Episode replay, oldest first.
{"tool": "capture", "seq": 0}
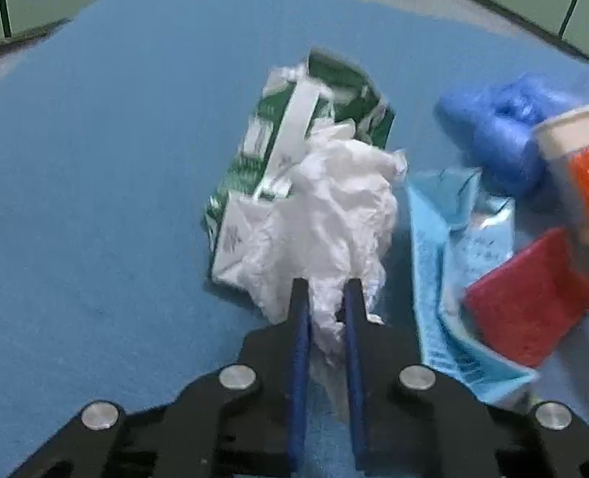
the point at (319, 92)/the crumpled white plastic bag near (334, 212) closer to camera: crumpled white plastic bag near (334, 212)
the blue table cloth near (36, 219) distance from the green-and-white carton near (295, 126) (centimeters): 14.2
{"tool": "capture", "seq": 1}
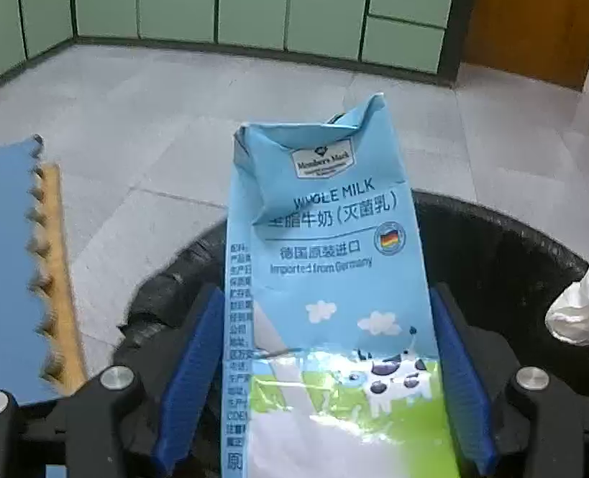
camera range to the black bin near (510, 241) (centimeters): 31.0
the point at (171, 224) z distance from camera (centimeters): 111.0
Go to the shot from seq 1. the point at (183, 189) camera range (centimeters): 123.0
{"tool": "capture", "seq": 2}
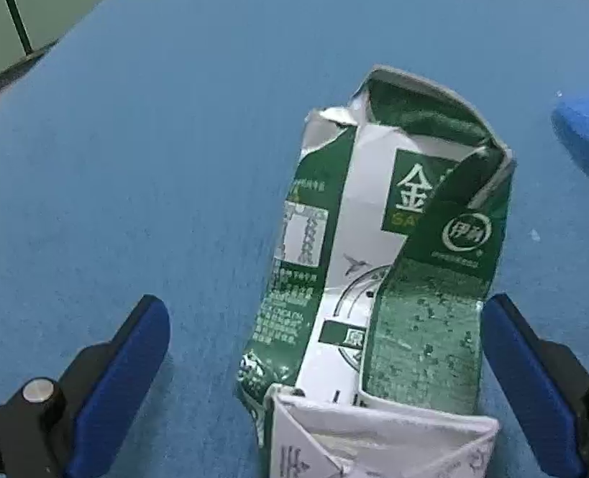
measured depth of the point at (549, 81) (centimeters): 20.7
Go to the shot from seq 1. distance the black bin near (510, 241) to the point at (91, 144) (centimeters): 142.0
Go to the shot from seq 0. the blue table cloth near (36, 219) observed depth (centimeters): 19.6
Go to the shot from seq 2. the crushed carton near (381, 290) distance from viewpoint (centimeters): 13.6
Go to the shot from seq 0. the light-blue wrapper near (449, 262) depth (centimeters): 17.1
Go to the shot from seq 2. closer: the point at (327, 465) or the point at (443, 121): point at (327, 465)
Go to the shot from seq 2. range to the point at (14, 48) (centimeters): 113.7
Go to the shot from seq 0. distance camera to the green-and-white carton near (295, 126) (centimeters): 21.9
